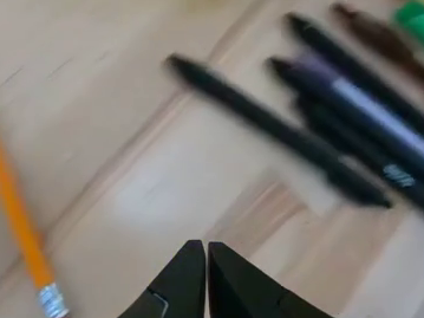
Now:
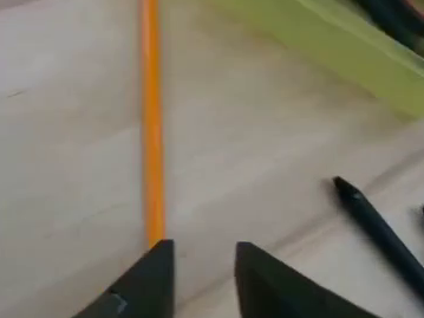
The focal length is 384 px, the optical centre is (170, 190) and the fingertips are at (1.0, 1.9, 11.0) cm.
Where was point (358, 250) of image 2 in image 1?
[219, 120]
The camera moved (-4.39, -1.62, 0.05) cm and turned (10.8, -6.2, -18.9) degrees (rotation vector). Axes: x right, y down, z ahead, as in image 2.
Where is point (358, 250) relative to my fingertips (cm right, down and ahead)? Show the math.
Match in image 1: (219, 120)
Lens distortion: small
Without the rotation = (219, 120) rotated by (-10.8, 6.2, 18.9) degrees = (269, 218)
Shift in x = 269 − 358 = -89 px
Pixels from centre = 269 − 170 = 99 px
Depth = (focal length × move right − pixels from centre × move ahead) ÷ shift = (384 × (-4.39) − 99 × 0.05) ÷ (-89) = (-1685.76 − 4.95) ÷ (-89) = -1690.71 ÷ (-89) = 19.0 cm
Right of the camera = (x − centre x) × depth ÷ focal length = (358 − 170) × 19.0 ÷ 384 = 9.3 cm
Down from the camera = (y − centre y) × depth ÷ focal length = (250 − 190) × 19.0 ÷ 384 = 3.0 cm
Offset = (right, down, depth) − fingertips = (9.3, 3.0, 19.0) − (1.0, 1.9, 11.0) = (8.3, 1.1, 8.0) cm
If I closed now, would that point be between the fingertips? no
